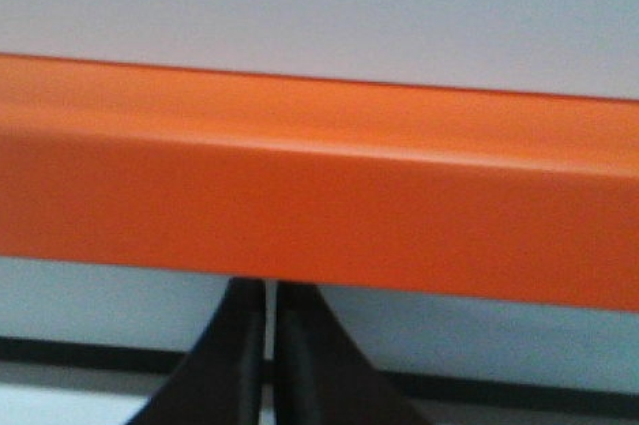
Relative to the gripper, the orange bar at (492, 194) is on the right.
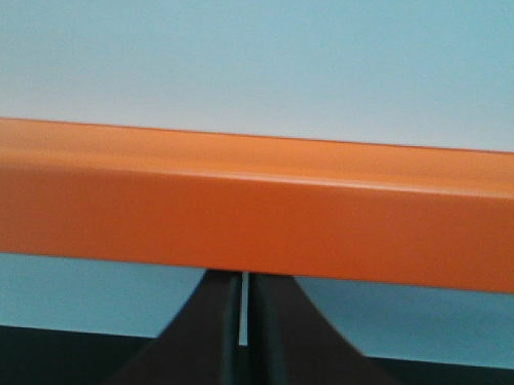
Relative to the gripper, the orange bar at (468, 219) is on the right.
